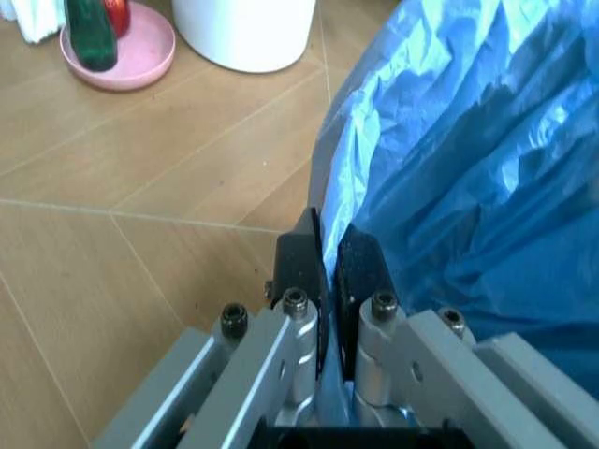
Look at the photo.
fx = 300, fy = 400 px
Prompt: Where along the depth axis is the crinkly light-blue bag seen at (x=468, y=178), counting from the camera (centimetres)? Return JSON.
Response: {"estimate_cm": 19.7}

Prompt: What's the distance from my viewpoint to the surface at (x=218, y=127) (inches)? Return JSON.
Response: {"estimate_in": 24.7}

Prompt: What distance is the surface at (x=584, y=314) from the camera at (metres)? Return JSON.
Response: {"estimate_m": 0.193}

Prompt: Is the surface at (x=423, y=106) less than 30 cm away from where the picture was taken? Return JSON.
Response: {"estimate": true}

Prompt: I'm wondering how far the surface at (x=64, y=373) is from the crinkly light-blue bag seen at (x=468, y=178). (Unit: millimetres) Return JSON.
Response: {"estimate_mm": 488}

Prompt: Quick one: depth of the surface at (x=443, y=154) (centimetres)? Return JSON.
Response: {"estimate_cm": 18.9}

